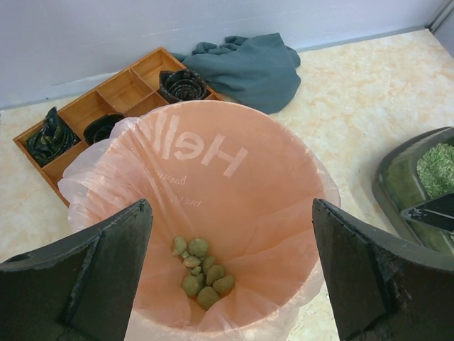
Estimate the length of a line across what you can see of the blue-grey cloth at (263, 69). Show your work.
Actual size ≈ 23.0 cm
Edge pixels: (206, 42), (297, 86)
Size in pixels = sqrt((297 - 206)^2 + (86 - 42)^2) = 101 px
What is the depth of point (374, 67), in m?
0.700
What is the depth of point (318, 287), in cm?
24.0
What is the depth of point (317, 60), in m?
0.696
